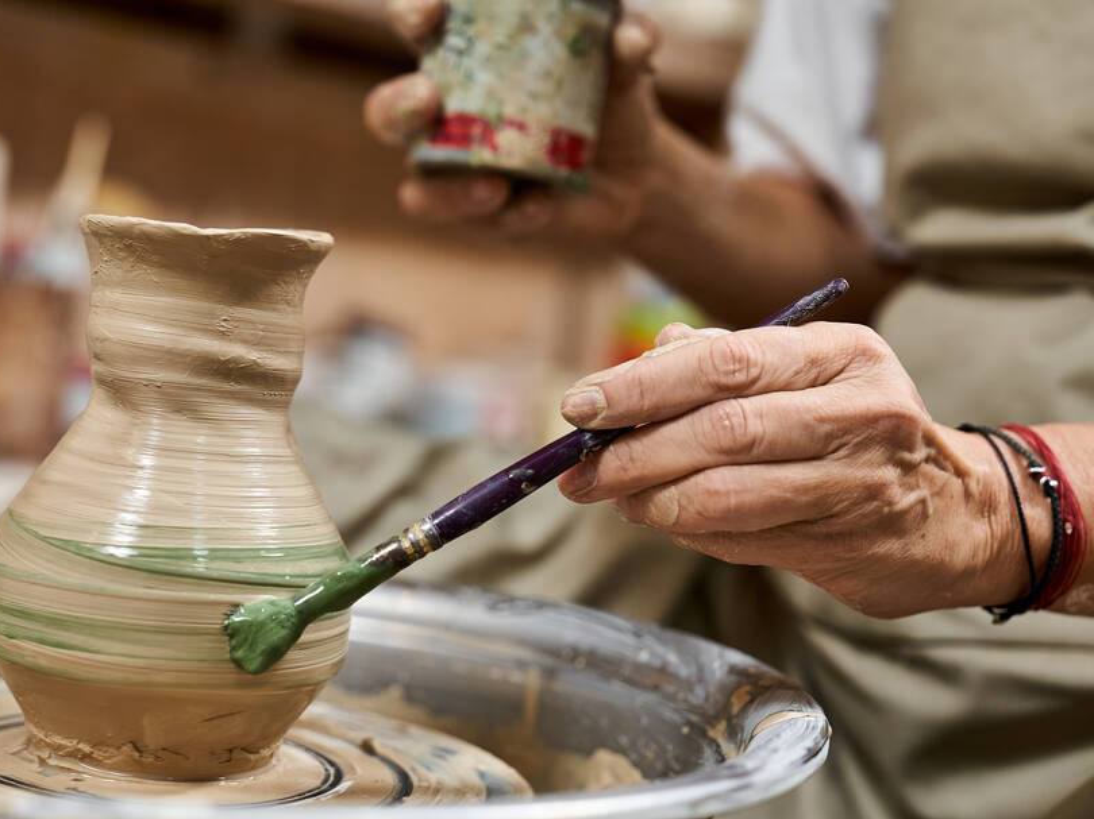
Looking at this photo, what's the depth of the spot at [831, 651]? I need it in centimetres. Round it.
84 centimetres.
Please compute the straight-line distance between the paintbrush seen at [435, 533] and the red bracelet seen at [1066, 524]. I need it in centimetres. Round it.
22 centimetres.
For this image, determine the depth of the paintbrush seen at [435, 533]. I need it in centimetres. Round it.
62 centimetres.
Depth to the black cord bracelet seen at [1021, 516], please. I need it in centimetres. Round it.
68 centimetres.
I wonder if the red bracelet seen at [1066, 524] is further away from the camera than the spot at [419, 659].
Nope.
